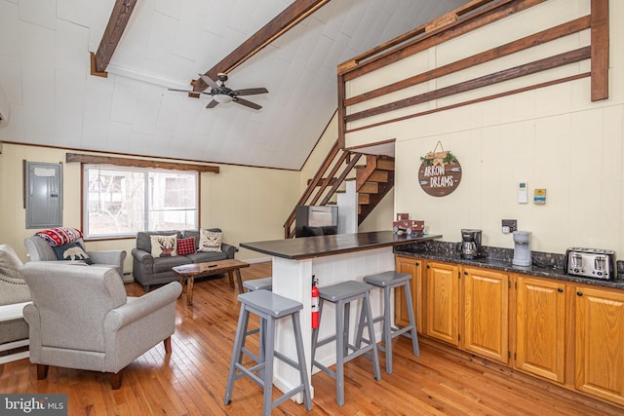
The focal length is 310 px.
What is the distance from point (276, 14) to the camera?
429 centimetres

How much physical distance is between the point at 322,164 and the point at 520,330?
4.98 m

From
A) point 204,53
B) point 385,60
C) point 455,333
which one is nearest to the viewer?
point 455,333

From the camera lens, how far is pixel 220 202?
6.79 meters

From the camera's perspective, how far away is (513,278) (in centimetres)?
245

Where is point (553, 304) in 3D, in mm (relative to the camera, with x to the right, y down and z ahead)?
(1772, 709, 2262)

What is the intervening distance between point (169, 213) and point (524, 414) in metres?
6.11

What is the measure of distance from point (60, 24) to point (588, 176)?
220 inches

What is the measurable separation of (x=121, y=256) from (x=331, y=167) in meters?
4.59

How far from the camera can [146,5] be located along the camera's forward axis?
3.71 meters

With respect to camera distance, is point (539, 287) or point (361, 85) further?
point (361, 85)

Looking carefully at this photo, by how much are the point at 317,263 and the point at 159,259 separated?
375 cm

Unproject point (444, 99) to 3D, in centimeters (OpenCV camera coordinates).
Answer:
(137, -112, 319)

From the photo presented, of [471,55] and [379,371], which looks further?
[471,55]

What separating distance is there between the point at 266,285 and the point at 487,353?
6.41ft

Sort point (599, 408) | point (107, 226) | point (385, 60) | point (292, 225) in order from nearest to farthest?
point (599, 408) < point (385, 60) < point (107, 226) < point (292, 225)

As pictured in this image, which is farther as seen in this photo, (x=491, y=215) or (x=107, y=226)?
(x=107, y=226)

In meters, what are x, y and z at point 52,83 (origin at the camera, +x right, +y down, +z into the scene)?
(-3.54, -1.70, 4.20)

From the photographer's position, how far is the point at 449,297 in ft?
9.32

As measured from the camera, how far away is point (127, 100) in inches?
188

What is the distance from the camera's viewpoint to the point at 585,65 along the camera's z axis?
7.72ft

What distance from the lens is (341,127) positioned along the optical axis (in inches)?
167

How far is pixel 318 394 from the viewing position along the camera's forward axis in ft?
7.55
